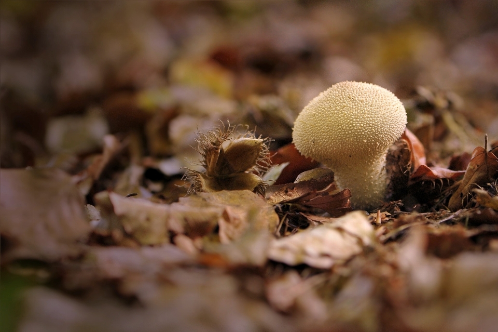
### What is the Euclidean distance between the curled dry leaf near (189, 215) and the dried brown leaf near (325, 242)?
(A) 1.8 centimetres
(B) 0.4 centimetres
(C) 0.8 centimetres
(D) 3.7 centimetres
D

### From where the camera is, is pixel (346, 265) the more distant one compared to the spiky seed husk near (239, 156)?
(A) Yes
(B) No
B

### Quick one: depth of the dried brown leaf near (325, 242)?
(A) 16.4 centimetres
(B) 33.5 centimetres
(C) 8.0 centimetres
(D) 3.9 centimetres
A

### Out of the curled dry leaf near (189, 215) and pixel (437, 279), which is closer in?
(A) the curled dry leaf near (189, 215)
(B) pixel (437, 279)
B

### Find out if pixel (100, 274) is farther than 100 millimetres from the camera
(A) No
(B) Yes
B

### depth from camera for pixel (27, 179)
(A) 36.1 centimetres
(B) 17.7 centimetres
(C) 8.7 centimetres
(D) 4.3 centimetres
B

